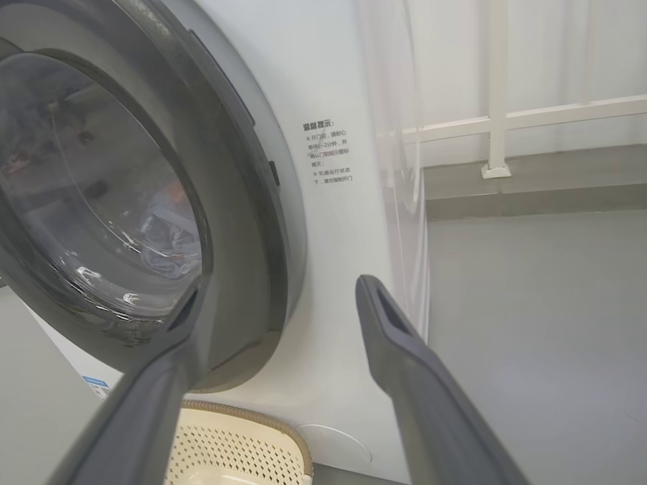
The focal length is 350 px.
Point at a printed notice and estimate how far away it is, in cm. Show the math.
Location: (325, 137)
Edges: (323, 120), (333, 184)
Size in the image = sqrt((333 - 323)**2 + (184 - 120)**2) = 65 px
Physical size ~ 4.7 cm
Distance from the camera = focal length * physical size / size in the image = 350 * 4.7 / 65 = 25.3 cm
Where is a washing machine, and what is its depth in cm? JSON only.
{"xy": [141, 111], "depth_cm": 24.7}
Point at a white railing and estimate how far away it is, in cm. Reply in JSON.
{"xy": [440, 132], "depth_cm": 108.2}
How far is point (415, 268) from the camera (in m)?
0.448
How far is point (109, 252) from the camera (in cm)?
53.0
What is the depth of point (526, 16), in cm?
87.8
